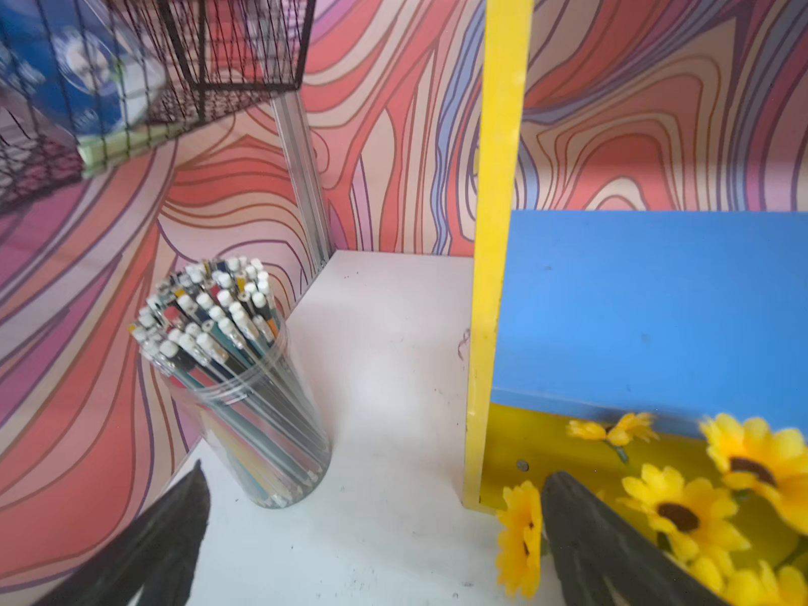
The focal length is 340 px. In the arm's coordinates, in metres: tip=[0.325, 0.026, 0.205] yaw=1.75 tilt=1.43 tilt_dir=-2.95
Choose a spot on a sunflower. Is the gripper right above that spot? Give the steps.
Sunflower: pixel (689, 510)
Going straight down, the gripper lands at: (388, 567)
Offset right in the image ≈ 0.115 m
Offset up in the image ≈ 0.013 m
Image right, in the arm's axes = (cos(yaw), sin(yaw)) = (cos(1.75), sin(1.75)) = (-0.178, 0.984)
Image up, in the arm's axes = (-sin(yaw), cos(yaw)) = (-0.984, -0.178)
Move = offset right · image right + offset up · image up = 0.115 · (-0.178, 0.984) + 0.013 · (-0.984, -0.178) = (-0.033, 0.111) m
New position = tip + move = (0.325, 0.026) + (-0.033, 0.111) = (0.292, 0.137) m
Length of the move = √((-0.033)² + 0.111²) = 0.116 m
Lined up (within 0.02 m)? 0.116 ≥ 0.02, so no
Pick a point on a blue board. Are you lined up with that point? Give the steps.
Blue board: pixel (686, 316)
Going straight down, the gripper lands at: (388, 567)
Offset right in the image ≈ 0.175 m
Offset up in the image ≈ 0.102 m
Image right, in the arm's axes = (cos(yaw), sin(yaw)) = (cos(1.75), sin(1.75)) = (-0.178, 0.984)
Image up, in the arm's axes = (-sin(yaw), cos(yaw)) = (-0.984, -0.178)
Move = offset right · image right + offset up · image up = 0.175 · (-0.178, 0.984) + 0.102 · (-0.984, -0.178) = (-0.132, 0.154) m
New position = tip + move = (0.325, 0.026) + (-0.132, 0.154) = (0.193, 0.180) m
Length of the move = √((-0.132)² + 0.154²) = 0.203 m
Lined up (within 0.02 m)? 0.203 ≥ 0.02, so no
